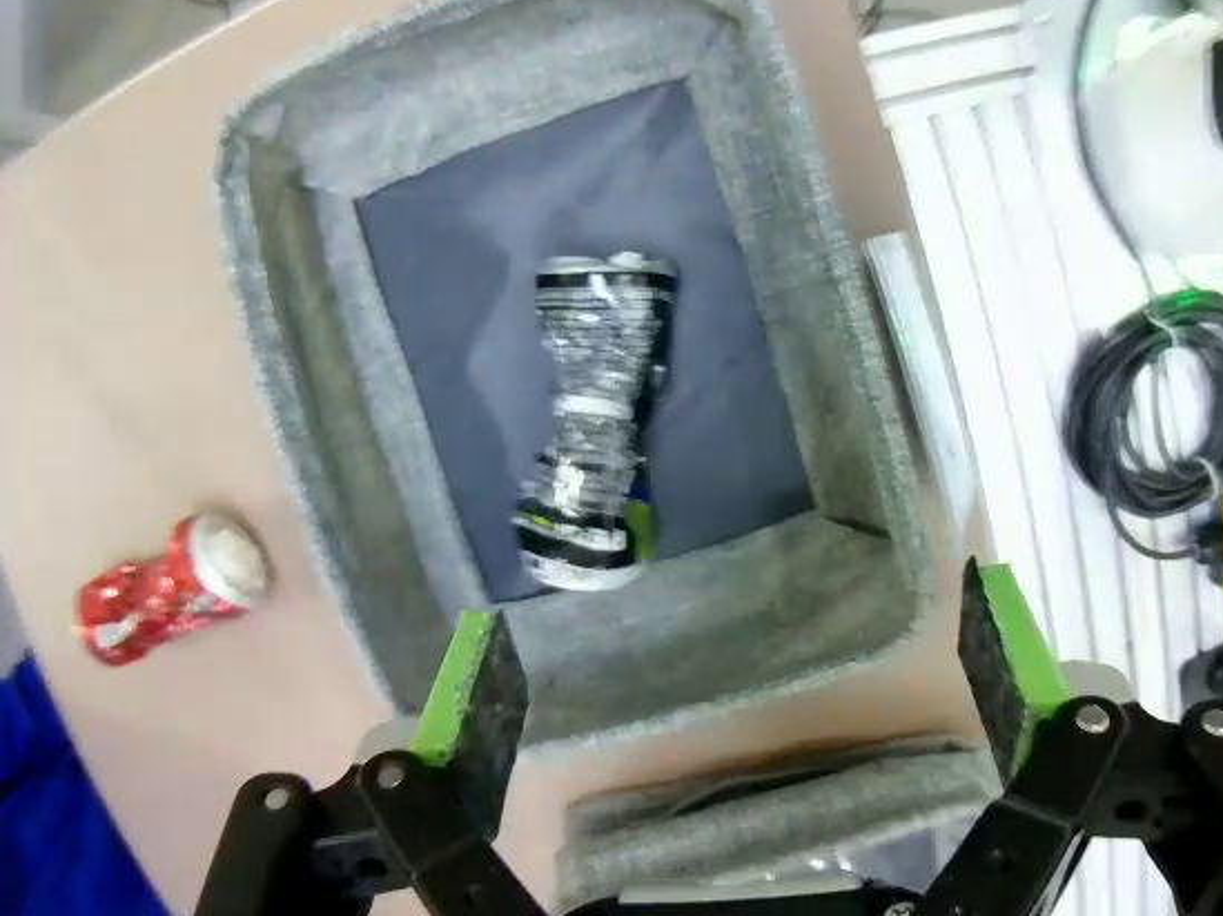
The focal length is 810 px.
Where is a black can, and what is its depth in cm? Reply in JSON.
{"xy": [591, 420], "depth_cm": 31.4}
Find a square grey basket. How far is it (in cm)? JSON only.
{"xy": [290, 315], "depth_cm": 30.2}
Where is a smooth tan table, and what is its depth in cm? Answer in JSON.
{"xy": [112, 404], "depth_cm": 36.5}
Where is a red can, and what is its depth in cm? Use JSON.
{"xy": [172, 587], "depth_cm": 33.4}
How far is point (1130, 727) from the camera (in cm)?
8.9
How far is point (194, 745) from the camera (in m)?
0.386
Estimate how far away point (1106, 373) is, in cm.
46.4
